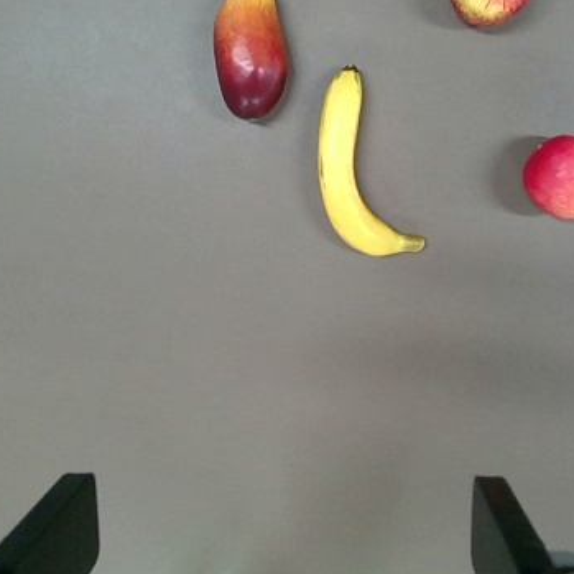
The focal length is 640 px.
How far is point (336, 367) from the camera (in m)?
0.688
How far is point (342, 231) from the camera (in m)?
0.629
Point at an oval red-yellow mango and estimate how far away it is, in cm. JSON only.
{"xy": [250, 55], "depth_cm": 57.7}
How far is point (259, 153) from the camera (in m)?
0.649
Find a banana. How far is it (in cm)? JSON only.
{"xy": [354, 221], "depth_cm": 62.4}
